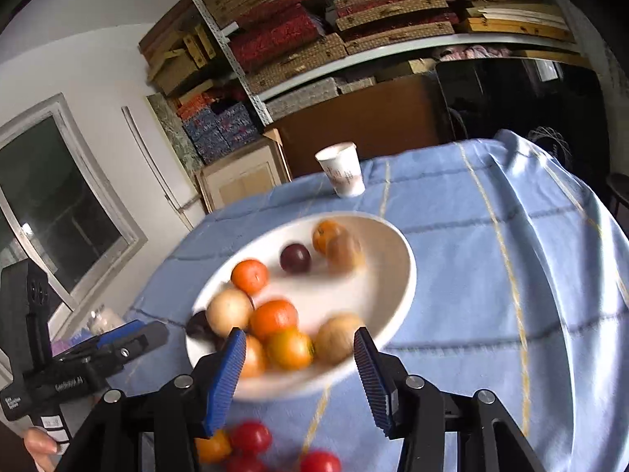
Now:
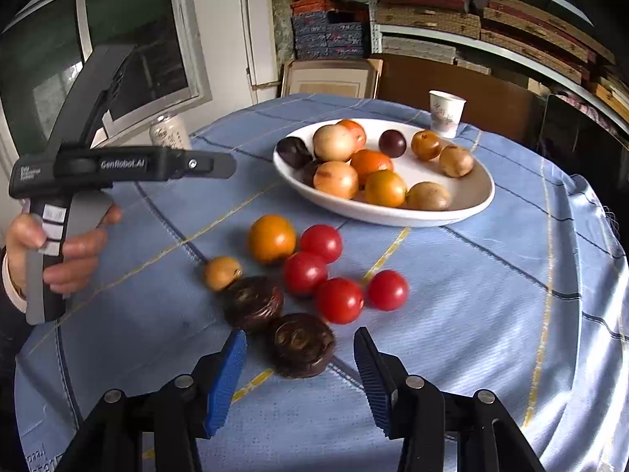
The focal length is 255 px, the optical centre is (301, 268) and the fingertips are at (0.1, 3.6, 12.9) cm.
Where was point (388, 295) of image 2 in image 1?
out of view
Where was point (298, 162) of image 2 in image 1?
[209, 338]
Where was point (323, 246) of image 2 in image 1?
[253, 442]
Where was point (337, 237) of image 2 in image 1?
[263, 428]
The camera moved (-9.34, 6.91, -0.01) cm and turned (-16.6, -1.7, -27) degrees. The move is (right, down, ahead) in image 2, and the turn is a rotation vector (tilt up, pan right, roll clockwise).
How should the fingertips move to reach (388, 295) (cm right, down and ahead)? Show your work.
Match in image 1: out of view, so can't triangulate
Depth: about 15.3 cm
Right of the camera: about 5.5 cm
Down from the camera: about 1.7 cm
From the fingertips = (right, down, depth) - fingertips = (5.5, 1.7, 15.3) - (0.1, 3.6, 12.9) = (5.4, -1.9, 2.4) cm
If I closed now, would that point be between the fingertips? no
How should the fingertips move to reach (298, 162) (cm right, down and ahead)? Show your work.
Match in image 1: (209, 338)
Lens distortion: too large to triangulate
Depth: about 26.4 cm
Right of the camera: about -0.3 cm
Down from the camera: about -11.8 cm
From the fingertips = (right, down, depth) - fingertips = (-0.3, -11.8, 26.4) - (0.1, 3.6, 12.9) = (-0.4, -15.4, 13.5) cm
If I closed now, would that point be between the fingertips? no
